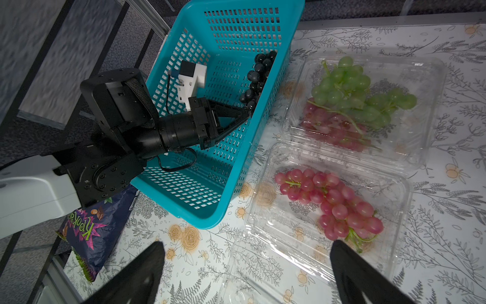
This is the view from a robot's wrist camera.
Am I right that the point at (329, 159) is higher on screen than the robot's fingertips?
yes

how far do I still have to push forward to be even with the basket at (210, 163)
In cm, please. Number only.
25.4

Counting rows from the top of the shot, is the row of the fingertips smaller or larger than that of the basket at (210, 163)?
larger

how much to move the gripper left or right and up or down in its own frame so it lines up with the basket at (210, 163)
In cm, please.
7.6 left; 9.3 down

